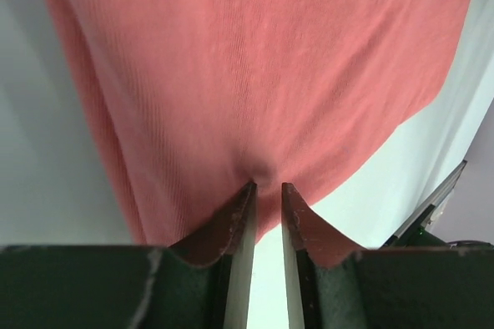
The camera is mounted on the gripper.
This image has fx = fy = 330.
[request] Which direction and how far sideways to align the fingertips with the cloth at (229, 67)?
[reply] 1.0 centimeters to the left
